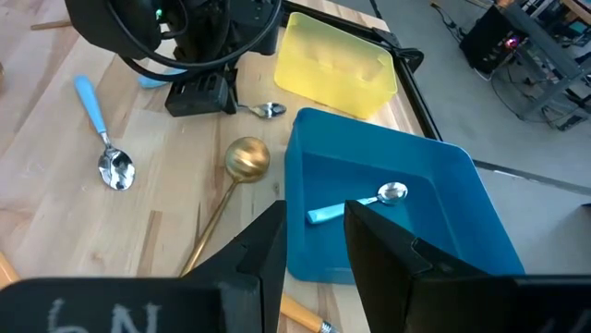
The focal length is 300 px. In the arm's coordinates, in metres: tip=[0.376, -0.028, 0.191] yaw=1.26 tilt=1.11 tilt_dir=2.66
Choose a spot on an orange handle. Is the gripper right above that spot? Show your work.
Orange handle: at (296, 313)
Going straight down, the gripper lands at: (232, 332)
Error right in the image: about 0.054 m
Error up in the image: about 0.017 m
Image right, in the arm's axes = (cos(yaw), sin(yaw)) = (cos(1.26), sin(1.26)) = (0.306, 0.952)
Image up, in the arm's axes = (-sin(yaw), cos(yaw)) = (-0.952, 0.306)
Move = error right * image right + error up * image up = 0.054 * (0.306, 0.952) + 0.017 * (-0.952, 0.306) = (0.000, 0.057) m
New position = tip + move = (0.376, -0.028) + (0.000, 0.057) = (0.376, 0.029) m
Distance to move = sqrt(0.000^2 + 0.057^2) = 0.057 m
Lined up (within 0.02 m)? 0.057 >= 0.02, so no
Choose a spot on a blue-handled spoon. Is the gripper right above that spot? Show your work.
Blue-handled spoon: at (115, 165)
Going straight down, the gripper lands at: (232, 332)
Error right in the image: about -0.135 m
Error up in the image: about 0.133 m
Image right, in the arm's axes = (cos(yaw), sin(yaw)) = (cos(1.26), sin(1.26)) = (0.306, 0.952)
Image up, in the arm's axes = (-sin(yaw), cos(yaw)) = (-0.952, 0.306)
Move = error right * image right + error up * image up = -0.135 * (0.306, 0.952) + 0.133 * (-0.952, 0.306) = (-0.168, -0.088) m
New position = tip + move = (0.376, -0.028) + (-0.168, -0.088) = (0.208, -0.116) m
Distance to move = sqrt((-0.168)^2 + (-0.088)^2) = 0.190 m
Lined up (within 0.02 m)? 0.190 >= 0.02, so no
